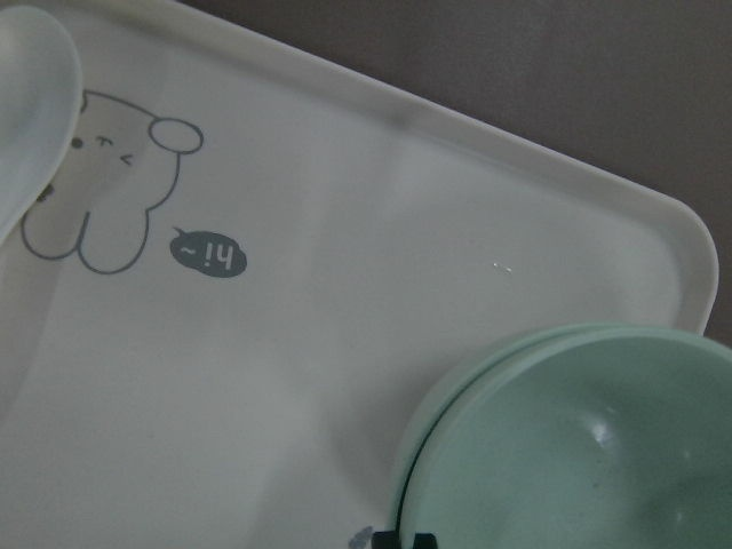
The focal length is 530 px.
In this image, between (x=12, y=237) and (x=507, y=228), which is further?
(x=507, y=228)

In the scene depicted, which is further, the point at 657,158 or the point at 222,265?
the point at 657,158

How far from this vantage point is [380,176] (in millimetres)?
208

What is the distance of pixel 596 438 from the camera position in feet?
0.644

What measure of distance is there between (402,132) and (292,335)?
90mm

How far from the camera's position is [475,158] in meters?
0.214

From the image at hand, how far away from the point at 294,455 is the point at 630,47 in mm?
218

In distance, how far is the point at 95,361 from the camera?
0.196m

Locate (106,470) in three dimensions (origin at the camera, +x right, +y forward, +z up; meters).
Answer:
(-0.097, 0.199, -0.072)

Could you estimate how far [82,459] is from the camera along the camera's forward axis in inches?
7.78

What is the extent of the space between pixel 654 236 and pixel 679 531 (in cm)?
11.7

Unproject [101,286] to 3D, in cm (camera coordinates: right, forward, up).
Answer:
(-9.7, 19.4, -0.3)

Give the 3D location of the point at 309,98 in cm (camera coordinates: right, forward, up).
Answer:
(-2.2, 20.2, 6.8)

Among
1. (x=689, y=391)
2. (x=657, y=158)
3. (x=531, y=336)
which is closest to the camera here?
(x=689, y=391)

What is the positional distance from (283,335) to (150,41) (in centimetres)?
11.7

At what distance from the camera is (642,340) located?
17.6 cm

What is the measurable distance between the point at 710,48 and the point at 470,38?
10.9 centimetres

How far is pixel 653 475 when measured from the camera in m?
0.194

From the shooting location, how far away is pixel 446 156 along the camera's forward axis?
0.696 feet

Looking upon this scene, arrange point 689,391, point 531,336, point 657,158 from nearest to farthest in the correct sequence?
point 689,391 → point 531,336 → point 657,158

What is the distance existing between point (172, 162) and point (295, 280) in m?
0.062

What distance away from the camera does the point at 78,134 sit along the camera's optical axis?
188 millimetres
